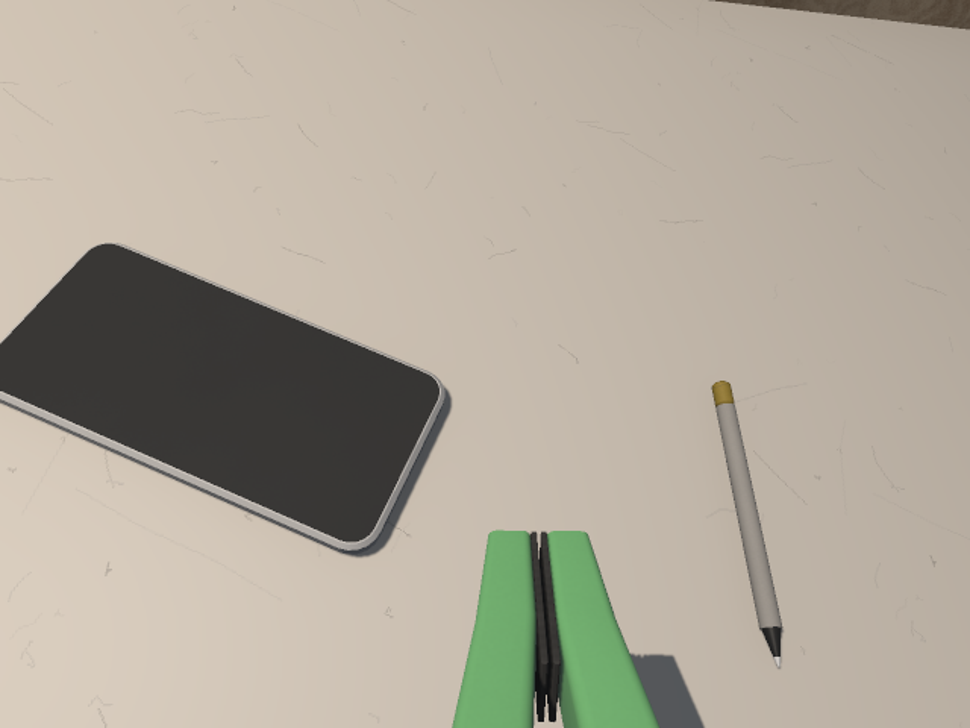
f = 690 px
Q1. Left/right offset of the pen with respect to the end effector?
[1] right by 8.1 centimeters [2] left by 8.1 centimeters
A1. [1] right by 8.1 centimeters

Q2. Check whether the end effector's approach axis comes within 4 centimeters of point (x=647, y=433).
[1] Yes [2] No
A2. [2] No

Q3. Determine whether the phone is positioned to the right of the gripper in the frame.
[1] No [2] Yes
A3. [1] No

